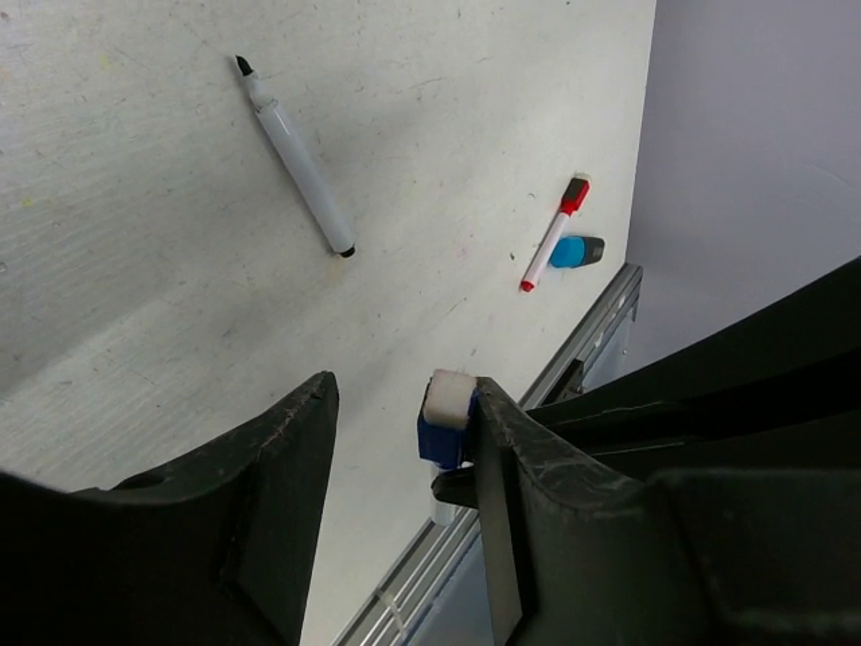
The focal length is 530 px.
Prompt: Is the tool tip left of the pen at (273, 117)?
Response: No

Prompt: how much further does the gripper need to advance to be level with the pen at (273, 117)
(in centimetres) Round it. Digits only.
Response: 9

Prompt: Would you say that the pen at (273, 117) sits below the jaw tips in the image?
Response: No

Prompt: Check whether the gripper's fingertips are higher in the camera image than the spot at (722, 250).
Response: No

